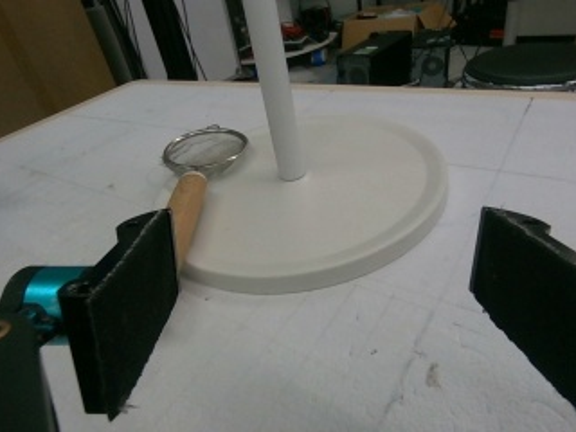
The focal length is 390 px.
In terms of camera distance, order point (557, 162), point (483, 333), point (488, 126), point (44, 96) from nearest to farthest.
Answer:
1. point (483, 333)
2. point (557, 162)
3. point (488, 126)
4. point (44, 96)

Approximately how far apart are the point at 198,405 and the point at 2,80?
2045 millimetres

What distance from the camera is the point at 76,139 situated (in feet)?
1.57

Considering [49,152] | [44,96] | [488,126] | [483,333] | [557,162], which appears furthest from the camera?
[44,96]

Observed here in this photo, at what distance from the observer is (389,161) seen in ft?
0.90

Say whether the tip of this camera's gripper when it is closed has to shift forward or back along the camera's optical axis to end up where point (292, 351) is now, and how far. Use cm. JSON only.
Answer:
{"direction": "forward", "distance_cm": 6.4}

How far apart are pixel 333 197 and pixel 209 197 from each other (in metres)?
0.09

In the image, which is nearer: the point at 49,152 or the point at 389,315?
the point at 389,315

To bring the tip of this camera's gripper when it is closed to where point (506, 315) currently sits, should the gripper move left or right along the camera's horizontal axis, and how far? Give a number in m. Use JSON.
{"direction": "right", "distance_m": 0.040}

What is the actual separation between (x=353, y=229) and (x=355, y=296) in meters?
0.04

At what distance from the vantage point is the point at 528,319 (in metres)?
0.08

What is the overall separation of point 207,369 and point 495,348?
12.3 centimetres

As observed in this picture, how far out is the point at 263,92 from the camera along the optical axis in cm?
24.6

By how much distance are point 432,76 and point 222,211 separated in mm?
1661

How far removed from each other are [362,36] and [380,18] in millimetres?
159

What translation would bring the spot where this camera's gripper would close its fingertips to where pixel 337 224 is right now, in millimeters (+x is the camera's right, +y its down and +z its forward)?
(21, -2, 115)

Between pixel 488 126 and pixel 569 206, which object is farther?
pixel 488 126

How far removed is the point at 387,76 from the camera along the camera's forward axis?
1.70 m

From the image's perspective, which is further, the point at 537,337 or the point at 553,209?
the point at 553,209

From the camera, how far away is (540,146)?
27.5 cm

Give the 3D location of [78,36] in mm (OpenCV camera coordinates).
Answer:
(-1006, -859, 1851)

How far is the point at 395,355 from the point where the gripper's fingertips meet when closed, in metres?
0.08

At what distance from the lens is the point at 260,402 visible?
16.0 cm

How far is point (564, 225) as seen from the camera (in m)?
0.21

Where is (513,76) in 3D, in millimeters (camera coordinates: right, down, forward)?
(537, -332, 929)

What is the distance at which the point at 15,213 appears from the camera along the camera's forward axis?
343mm

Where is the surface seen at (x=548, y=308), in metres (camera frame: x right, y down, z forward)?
(0.048, 0.017, 0.073)
